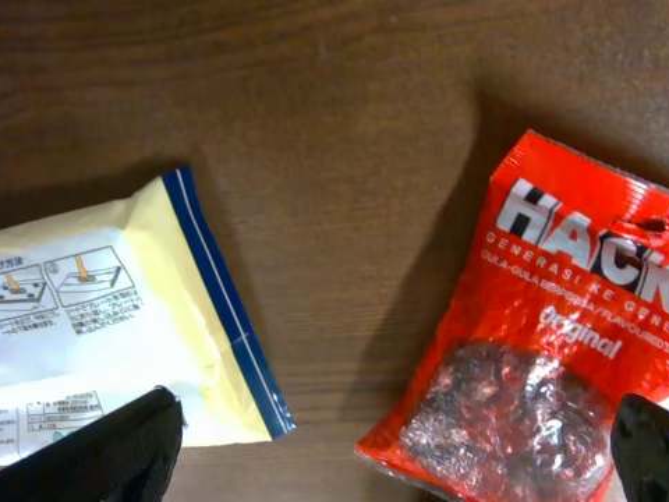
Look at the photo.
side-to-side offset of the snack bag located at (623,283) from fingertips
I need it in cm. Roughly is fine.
8cm right
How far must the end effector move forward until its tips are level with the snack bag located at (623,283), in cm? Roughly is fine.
Approximately 7cm
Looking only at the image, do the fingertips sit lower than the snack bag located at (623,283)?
Yes
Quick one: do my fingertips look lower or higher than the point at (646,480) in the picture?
Higher
